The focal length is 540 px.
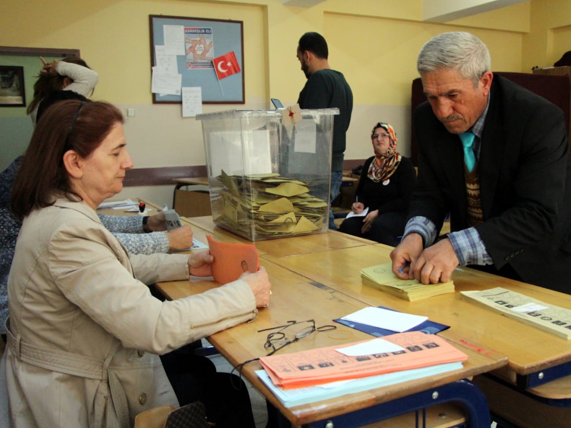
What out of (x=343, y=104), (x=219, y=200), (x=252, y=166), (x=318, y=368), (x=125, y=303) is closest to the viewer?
(x=318, y=368)

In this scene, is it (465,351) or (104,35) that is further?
(104,35)

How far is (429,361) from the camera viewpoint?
94 centimetres

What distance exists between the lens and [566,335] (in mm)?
1053

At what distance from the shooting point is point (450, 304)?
4.24 feet

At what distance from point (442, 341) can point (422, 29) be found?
6.62 m

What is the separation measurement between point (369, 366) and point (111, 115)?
83 centimetres

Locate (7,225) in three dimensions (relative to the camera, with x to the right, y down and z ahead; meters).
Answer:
(-0.96, 0.04, 1.90)

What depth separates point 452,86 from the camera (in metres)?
1.42

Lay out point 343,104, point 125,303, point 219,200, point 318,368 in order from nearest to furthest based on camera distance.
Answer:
1. point 318,368
2. point 125,303
3. point 219,200
4. point 343,104

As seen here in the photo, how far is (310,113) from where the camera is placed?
2.16 meters

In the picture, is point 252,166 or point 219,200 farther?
point 219,200

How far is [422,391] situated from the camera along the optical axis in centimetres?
91

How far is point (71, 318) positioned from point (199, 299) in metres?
0.27

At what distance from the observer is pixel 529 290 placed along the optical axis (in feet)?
4.55

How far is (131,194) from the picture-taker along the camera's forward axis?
5.61m

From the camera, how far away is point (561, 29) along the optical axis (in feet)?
24.1

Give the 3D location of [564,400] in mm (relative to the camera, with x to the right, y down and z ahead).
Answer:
(577, 386, 1105)

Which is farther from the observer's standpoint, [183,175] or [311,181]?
[183,175]

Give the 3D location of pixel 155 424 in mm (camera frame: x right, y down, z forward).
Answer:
(-247, 401, 1035)

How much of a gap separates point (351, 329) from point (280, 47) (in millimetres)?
5087

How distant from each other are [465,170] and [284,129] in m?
0.77

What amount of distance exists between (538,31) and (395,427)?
790cm
